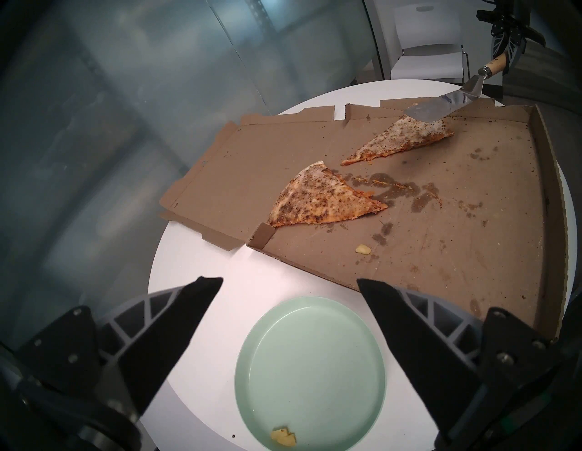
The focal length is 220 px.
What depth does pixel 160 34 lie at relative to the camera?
0.58 m

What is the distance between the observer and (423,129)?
39.0 centimetres

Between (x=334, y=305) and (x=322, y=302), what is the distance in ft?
0.06

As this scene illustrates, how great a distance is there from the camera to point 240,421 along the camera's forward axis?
0.24 m

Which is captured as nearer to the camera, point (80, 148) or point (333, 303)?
point (333, 303)

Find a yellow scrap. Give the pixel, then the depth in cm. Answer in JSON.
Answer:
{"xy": [282, 437], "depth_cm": 20.7}

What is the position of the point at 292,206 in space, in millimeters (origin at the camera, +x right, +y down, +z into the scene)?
(6, -33, 414)

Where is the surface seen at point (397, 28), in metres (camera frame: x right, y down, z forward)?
(0.776, -1.405, 1.302)

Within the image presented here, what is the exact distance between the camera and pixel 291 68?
1.02m

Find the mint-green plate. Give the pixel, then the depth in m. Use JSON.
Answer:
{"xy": [312, 372], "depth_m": 0.247}

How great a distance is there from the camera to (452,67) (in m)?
1.09

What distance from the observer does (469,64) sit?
1.28 metres

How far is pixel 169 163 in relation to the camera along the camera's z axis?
2.454 ft

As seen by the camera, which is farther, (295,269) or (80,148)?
(80,148)

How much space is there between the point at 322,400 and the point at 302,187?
34.2cm

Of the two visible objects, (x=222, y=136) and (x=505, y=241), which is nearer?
(x=505, y=241)

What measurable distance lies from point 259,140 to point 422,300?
0.69 meters

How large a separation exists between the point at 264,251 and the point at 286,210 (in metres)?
0.09

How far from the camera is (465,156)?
1.095 ft
